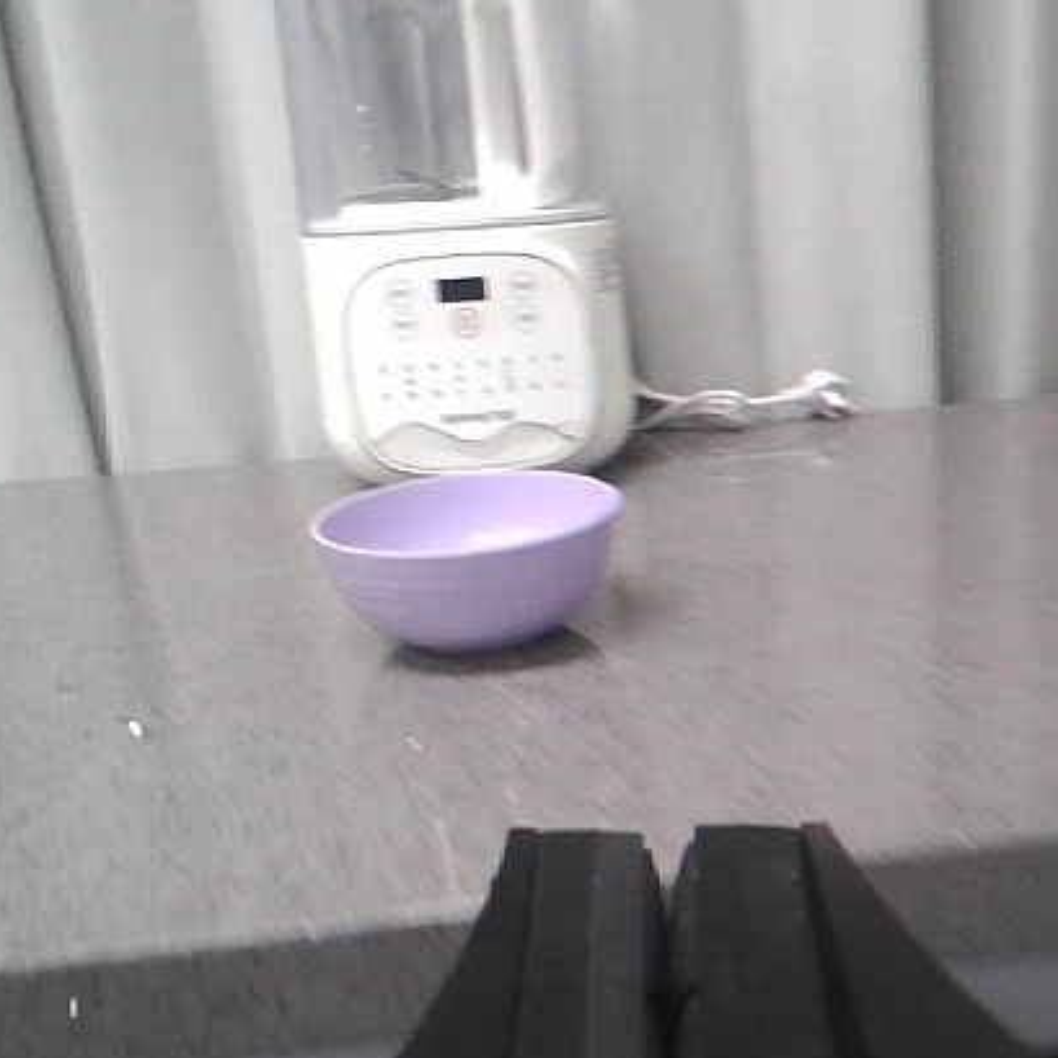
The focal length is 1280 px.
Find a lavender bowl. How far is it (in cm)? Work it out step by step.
Position in the image: (451, 562)
Endpoints: (333, 574), (606, 549)
Apparent size = sqrt((606 - 333)^2 + (574 - 549)^2) = 274 px
Real size: about 11.4 cm
Depth = focal length * real size / apparent size = 1280 * 11.4 / 274 = 53.3 cm
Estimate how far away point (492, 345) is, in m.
0.78
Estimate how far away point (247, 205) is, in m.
0.93
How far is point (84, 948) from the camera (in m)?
0.36
